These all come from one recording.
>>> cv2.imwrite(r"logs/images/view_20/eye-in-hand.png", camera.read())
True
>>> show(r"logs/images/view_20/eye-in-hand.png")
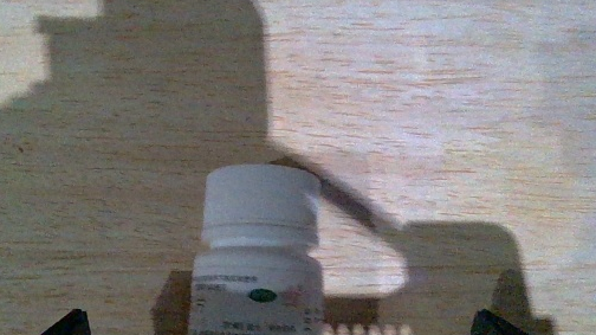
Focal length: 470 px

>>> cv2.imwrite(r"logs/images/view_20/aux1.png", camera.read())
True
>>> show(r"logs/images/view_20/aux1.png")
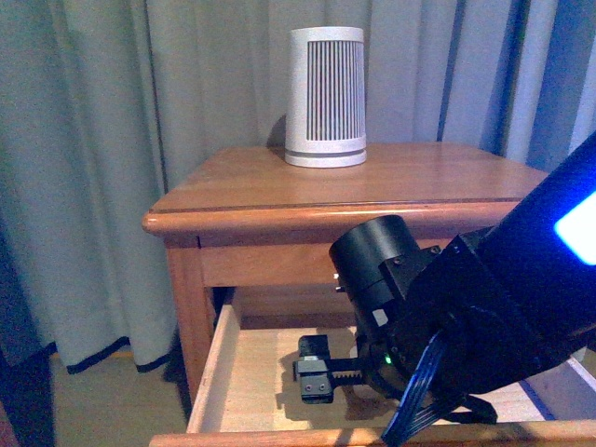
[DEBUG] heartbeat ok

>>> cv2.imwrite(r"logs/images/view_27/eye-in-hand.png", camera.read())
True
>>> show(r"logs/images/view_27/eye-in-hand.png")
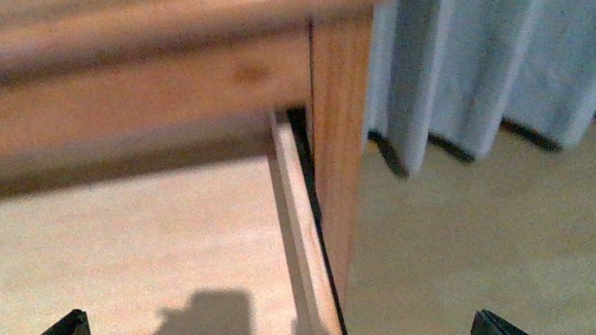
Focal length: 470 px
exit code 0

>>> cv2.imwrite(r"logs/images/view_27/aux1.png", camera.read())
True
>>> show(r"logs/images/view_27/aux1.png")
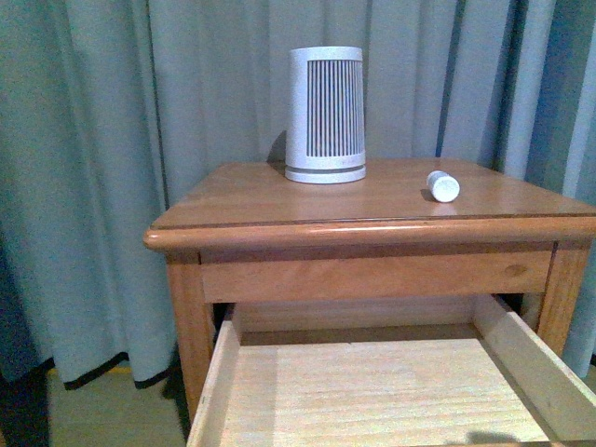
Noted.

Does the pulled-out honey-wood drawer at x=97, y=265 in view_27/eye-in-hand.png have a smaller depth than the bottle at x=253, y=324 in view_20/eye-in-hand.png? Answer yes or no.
no

